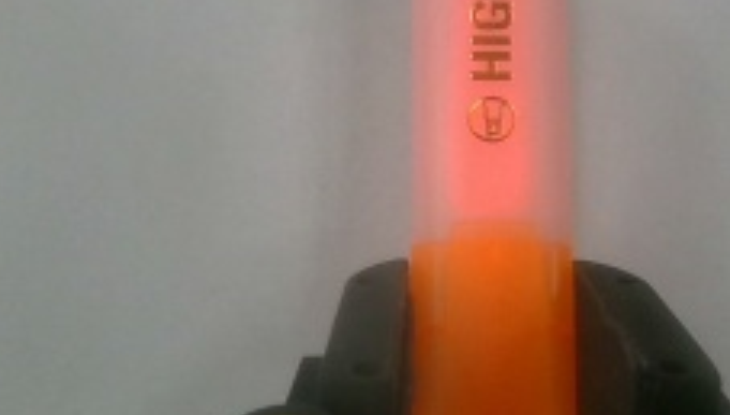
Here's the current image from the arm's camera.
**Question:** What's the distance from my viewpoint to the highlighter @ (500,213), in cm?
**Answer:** 8.2 cm

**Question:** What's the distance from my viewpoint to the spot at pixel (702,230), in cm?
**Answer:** 12.8 cm

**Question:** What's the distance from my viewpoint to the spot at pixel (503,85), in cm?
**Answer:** 8.6 cm

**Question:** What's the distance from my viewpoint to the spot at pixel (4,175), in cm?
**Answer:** 13.7 cm

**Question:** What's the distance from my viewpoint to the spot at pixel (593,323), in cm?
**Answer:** 7.8 cm

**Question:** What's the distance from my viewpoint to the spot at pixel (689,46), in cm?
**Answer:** 14.2 cm

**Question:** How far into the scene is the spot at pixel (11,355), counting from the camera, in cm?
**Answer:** 12.6 cm

